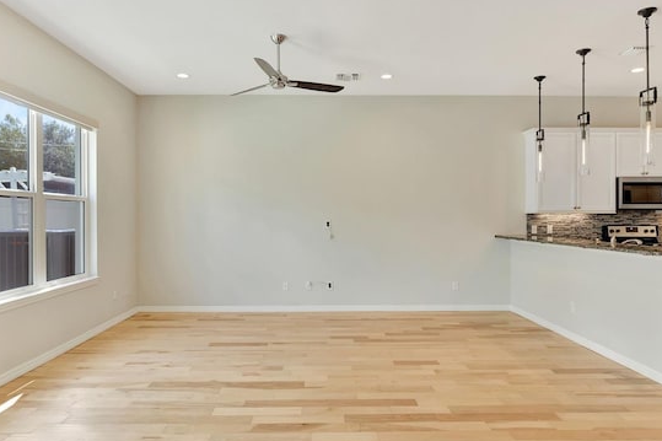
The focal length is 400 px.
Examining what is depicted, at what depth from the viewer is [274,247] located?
561 cm

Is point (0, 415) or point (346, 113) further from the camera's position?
point (346, 113)

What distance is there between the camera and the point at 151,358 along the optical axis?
3787 mm

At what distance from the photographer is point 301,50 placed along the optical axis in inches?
156

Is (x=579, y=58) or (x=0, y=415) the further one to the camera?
(x=579, y=58)

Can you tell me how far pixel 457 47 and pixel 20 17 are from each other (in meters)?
3.93

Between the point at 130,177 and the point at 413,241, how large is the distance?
4002 mm

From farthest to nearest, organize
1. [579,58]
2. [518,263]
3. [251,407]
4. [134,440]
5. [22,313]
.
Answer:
[518,263]
[579,58]
[22,313]
[251,407]
[134,440]

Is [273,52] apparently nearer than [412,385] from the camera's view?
No

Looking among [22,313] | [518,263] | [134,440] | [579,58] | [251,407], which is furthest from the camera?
[518,263]

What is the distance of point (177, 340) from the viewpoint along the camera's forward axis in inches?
169

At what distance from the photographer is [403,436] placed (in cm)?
246

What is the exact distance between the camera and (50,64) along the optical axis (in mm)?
3698

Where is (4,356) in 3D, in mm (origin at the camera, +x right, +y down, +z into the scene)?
(-2639, 1100, 3158)

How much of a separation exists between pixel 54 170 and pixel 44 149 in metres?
0.28

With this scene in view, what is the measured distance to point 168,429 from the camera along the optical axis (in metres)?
2.52

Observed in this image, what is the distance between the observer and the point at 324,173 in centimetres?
563

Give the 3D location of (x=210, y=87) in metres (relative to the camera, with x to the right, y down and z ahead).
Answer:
(-1.59, -1.75, 5.19)

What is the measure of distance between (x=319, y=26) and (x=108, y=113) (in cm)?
296

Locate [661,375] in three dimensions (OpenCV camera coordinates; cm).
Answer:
(265, 124, 327)

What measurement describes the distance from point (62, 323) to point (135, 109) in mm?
3022

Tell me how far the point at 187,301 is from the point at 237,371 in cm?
245

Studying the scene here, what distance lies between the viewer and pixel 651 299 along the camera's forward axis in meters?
3.39
